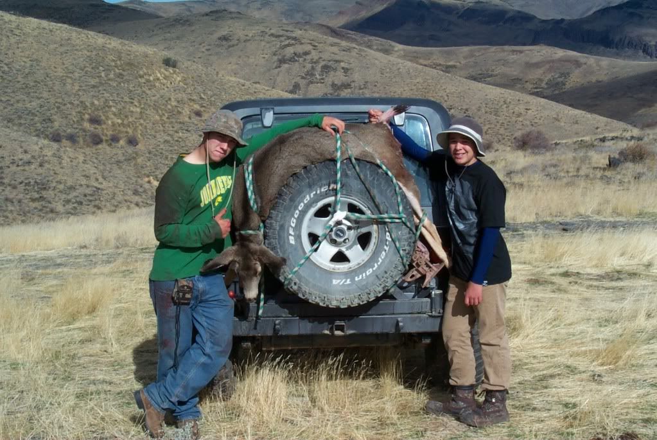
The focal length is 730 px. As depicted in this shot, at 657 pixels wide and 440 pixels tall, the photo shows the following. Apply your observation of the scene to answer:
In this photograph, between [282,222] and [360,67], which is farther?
[360,67]

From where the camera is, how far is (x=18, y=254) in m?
15.2

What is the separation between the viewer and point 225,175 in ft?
14.4

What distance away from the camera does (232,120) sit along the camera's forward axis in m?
4.18

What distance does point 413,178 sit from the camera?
479cm

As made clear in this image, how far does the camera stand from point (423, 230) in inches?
173

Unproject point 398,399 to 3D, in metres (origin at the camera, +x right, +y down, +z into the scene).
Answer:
(0.48, 1.23, 5.03)

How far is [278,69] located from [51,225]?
5881cm

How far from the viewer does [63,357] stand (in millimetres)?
6539

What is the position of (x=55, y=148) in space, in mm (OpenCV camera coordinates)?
(-12409, -3241, 33344)

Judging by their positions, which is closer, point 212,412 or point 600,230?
point 212,412

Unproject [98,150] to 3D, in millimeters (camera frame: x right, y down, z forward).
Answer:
(-11756, -3546, 37500)

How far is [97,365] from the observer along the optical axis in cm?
636

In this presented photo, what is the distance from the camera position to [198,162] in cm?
429

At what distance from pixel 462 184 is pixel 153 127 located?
3885 cm

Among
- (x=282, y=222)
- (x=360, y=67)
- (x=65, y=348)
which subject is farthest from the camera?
(x=360, y=67)

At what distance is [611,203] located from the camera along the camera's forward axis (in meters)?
15.8

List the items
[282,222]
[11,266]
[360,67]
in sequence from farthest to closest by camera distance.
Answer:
[360,67], [11,266], [282,222]

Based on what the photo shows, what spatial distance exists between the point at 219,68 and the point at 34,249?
66.4 metres

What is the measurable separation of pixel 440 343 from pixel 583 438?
3.77ft

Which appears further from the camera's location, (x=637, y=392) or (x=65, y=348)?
(x=65, y=348)

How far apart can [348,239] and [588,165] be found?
66.6 ft

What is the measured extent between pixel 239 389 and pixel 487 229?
83.2 inches
